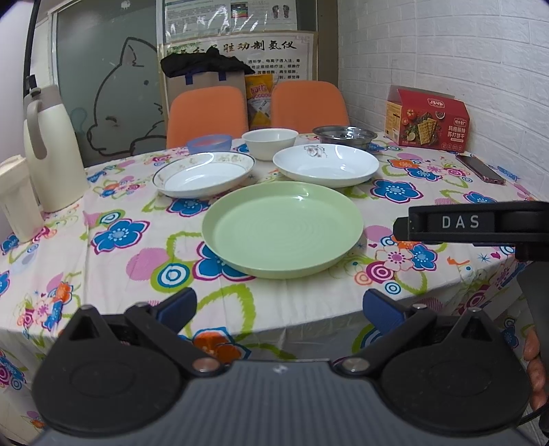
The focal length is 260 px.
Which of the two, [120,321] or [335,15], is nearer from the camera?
[120,321]

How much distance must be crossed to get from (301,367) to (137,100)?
173.7 centimetres

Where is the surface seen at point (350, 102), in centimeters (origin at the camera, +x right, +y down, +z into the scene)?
(38.2, -71.9, 130.8)

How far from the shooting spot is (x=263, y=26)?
3.742ft

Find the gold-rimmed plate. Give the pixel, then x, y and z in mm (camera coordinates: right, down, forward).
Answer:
(203, 173), at (-144, -98, 441)

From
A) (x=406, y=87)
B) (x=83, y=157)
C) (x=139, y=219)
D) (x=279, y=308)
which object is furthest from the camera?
(x=83, y=157)

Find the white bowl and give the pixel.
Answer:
(270, 141)

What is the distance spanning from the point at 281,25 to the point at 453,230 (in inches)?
61.71

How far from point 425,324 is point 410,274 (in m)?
0.164

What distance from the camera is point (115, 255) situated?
0.258 metres

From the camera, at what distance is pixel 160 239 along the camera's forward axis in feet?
0.932

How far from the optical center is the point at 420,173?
0.441m

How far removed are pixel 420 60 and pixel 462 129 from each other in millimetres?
350

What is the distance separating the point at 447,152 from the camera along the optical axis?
57.8 cm

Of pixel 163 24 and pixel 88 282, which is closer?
pixel 88 282

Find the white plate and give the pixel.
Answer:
(326, 164)

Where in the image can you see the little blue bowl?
[209,142]

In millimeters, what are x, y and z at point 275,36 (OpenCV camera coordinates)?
(-46, -1113, 1187)

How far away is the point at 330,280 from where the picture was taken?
225 mm

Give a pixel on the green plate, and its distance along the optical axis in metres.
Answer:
(283, 227), 0.296 metres

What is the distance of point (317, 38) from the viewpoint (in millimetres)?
1220

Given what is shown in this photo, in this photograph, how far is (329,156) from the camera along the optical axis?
0.475 m
